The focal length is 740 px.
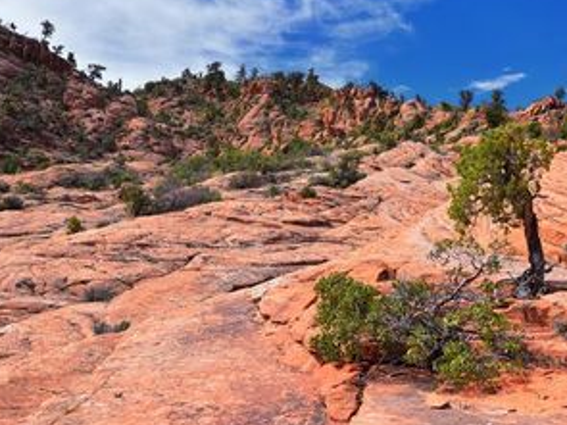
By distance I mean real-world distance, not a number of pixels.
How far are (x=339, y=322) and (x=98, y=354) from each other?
499 centimetres

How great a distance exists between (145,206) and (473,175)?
19.3 metres

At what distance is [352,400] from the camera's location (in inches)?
432

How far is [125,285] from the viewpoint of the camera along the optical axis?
2192 cm

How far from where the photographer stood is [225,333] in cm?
1582

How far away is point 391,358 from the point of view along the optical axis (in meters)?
12.9

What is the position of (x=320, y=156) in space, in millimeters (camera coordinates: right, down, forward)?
(2844, -4076, 54049)

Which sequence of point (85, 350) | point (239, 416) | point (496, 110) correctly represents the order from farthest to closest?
1. point (496, 110)
2. point (85, 350)
3. point (239, 416)

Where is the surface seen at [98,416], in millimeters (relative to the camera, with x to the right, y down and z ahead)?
(-2598, 2951, 11197)

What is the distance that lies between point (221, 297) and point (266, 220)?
9.92 m

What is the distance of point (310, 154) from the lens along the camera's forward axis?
5627cm

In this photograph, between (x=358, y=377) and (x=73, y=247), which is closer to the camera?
(x=358, y=377)

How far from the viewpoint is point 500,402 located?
10.4 meters

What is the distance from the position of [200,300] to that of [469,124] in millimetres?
52240

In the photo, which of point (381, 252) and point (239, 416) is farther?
point (381, 252)

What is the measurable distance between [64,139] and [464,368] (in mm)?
74623

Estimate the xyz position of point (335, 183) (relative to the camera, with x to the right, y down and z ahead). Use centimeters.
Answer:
(279, -149, 3802)

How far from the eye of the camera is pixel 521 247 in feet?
68.5

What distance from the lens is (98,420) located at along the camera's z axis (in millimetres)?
11032

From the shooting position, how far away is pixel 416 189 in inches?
1414

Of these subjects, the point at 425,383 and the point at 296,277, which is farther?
the point at 296,277

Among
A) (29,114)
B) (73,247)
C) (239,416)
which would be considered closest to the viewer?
(239,416)

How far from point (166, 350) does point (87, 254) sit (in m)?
10.5
